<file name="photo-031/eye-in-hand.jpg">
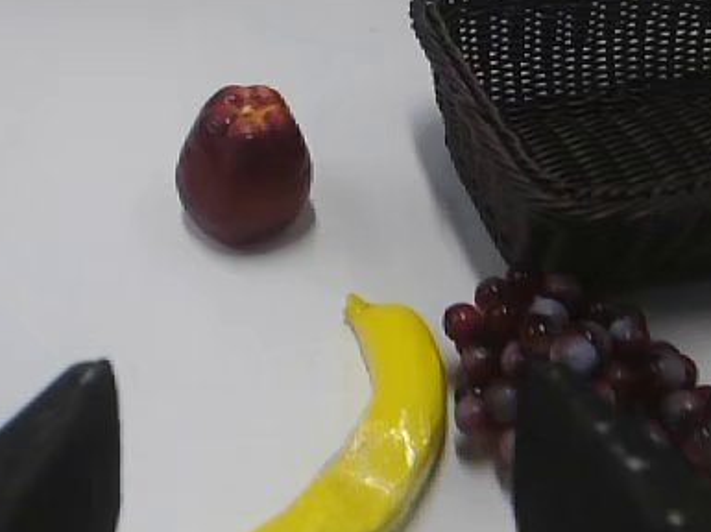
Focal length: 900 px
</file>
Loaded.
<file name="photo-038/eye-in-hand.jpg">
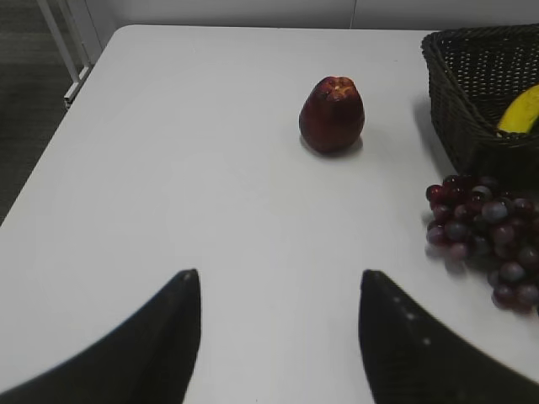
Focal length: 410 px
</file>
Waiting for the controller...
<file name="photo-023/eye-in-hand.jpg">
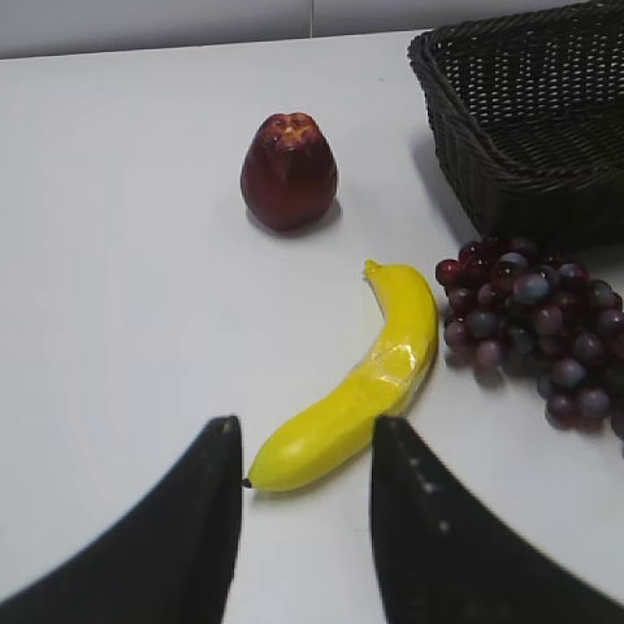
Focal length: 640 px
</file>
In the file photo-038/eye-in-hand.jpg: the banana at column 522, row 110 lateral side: right
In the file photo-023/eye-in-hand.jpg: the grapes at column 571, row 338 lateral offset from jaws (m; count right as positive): +0.153
